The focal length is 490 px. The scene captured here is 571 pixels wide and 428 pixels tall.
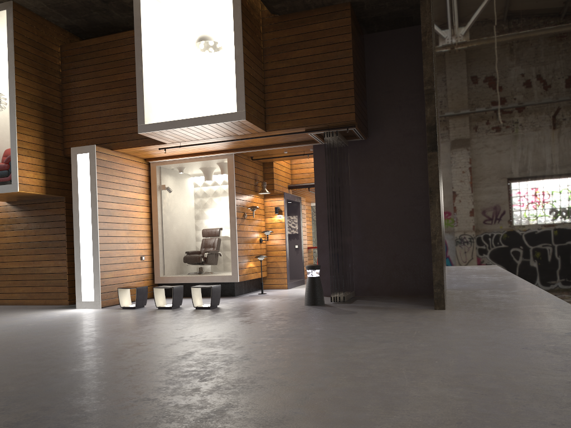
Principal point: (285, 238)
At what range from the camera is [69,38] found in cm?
1045

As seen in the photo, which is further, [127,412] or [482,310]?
[482,310]

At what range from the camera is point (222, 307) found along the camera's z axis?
8588 millimetres

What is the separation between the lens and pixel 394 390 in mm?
3396

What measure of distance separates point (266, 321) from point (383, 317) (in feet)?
5.25

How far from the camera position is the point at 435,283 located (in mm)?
7255

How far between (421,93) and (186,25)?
4872 millimetres

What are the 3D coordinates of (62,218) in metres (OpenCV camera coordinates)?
(-4.58, -0.42, 10.14)

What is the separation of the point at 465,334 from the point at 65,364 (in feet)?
13.3

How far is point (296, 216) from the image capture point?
12992 mm

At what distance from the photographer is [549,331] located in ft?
17.2

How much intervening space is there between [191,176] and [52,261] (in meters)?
3.85

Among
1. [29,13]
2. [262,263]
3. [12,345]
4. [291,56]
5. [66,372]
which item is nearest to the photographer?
[66,372]

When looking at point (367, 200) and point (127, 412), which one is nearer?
point (127, 412)

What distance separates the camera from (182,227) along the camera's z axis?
11.8 metres

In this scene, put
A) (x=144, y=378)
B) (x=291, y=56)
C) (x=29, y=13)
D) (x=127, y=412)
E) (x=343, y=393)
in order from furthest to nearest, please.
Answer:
(x=29, y=13) → (x=291, y=56) → (x=144, y=378) → (x=343, y=393) → (x=127, y=412)

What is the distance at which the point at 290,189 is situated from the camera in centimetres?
1290

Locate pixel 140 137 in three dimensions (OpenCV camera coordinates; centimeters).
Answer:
(-280, -196, 955)

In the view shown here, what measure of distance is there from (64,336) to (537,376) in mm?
5301

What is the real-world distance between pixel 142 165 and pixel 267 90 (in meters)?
3.59

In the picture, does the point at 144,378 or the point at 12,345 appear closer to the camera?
the point at 144,378

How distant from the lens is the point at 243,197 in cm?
1072

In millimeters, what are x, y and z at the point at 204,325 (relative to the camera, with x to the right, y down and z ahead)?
(-1092, 1172, 6646)
